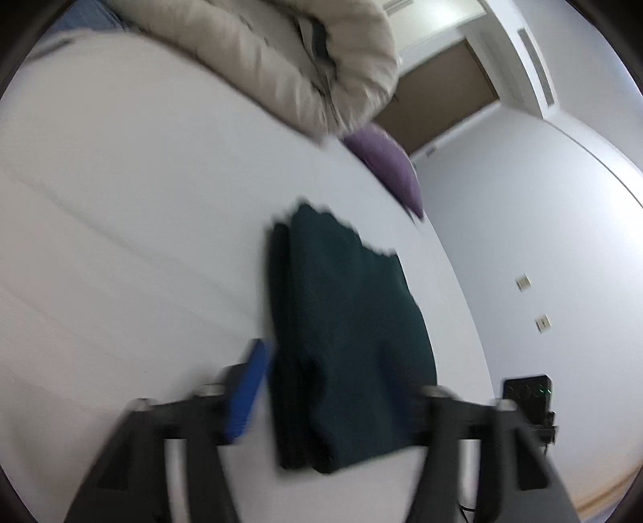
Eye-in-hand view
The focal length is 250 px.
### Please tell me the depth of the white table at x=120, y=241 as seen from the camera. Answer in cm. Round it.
The camera is 12 cm from the white table at x=120, y=241.

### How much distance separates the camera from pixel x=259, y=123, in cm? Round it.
Close to 36 cm.

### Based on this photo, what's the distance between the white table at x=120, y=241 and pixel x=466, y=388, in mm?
Approximately 670 mm.

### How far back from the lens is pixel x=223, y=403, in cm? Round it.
The depth is 7 cm.

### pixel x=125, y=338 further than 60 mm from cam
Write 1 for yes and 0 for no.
1

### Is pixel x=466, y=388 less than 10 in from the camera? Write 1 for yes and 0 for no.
0

